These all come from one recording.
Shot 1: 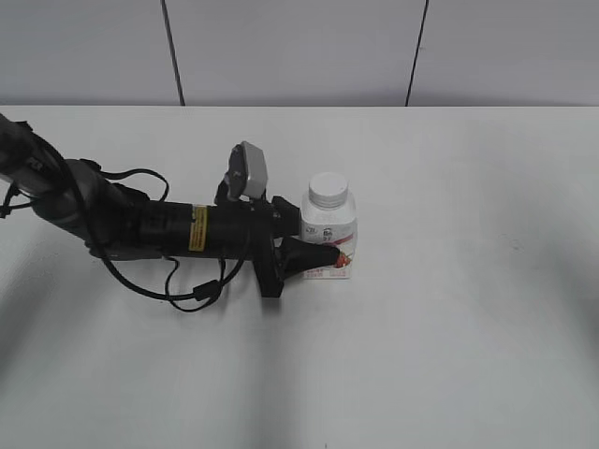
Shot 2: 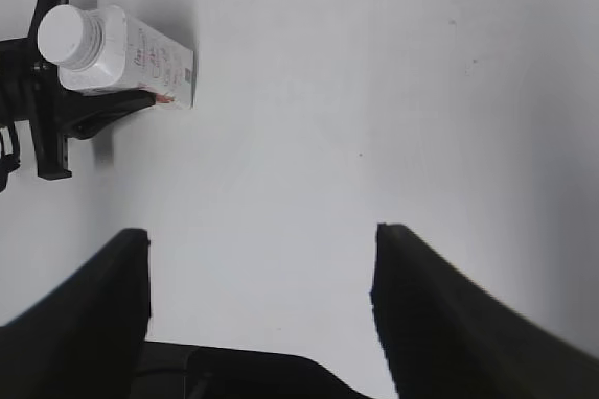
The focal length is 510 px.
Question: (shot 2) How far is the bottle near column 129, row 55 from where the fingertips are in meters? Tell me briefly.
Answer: Estimated at 0.267 m.

